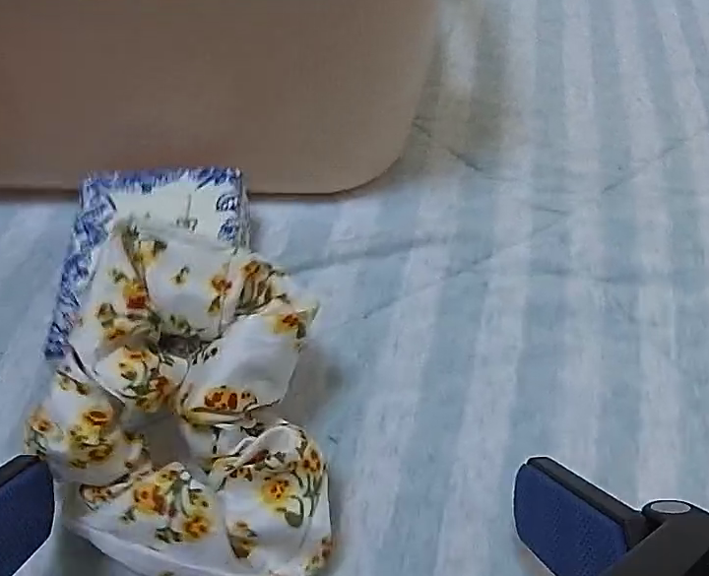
**Question:** Pixel (489,368) and pixel (693,257): which is further from the camera? Answer in a sentence.
**Answer:** That would be pixel (693,257).

**Question:** farther from camera: pixel (273,226) or pixel (306,44)? Answer in a sentence.
**Answer:** The farther one is pixel (273,226).

**Question:** Length of the straight line joining pixel (693,257) and pixel (273,226)? (in m) Roughly is fine. Tell me briefly.
**Answer:** Roughly 0.14 m.

